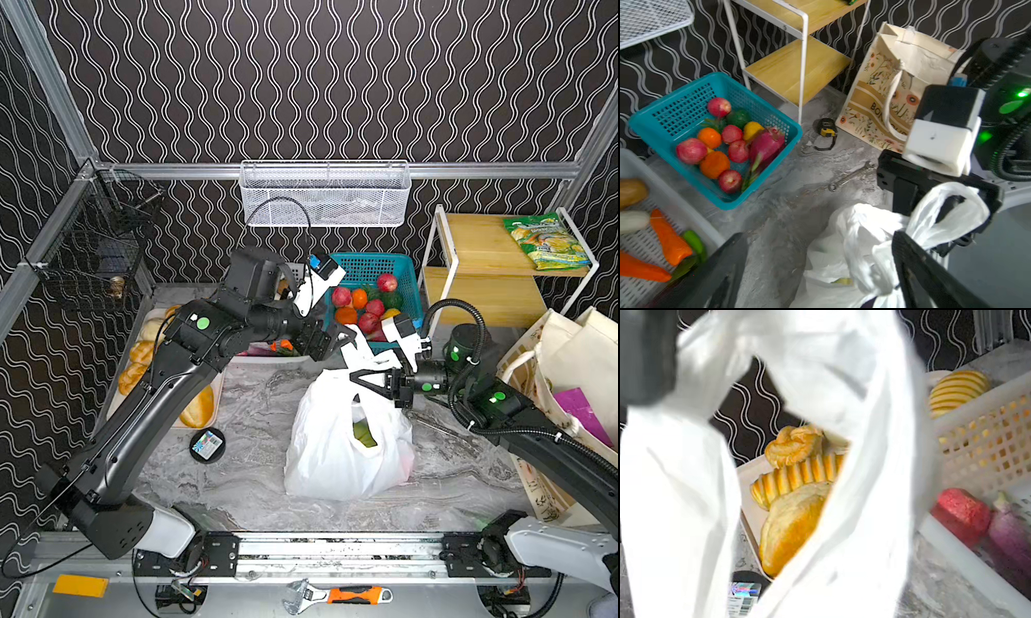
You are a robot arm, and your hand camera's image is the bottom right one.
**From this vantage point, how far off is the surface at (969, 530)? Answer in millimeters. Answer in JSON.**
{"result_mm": 479}

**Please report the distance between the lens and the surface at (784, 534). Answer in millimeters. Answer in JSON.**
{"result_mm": 511}

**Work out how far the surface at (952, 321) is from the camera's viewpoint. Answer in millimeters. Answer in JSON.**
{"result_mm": 842}

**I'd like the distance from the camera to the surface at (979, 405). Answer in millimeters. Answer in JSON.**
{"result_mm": 521}

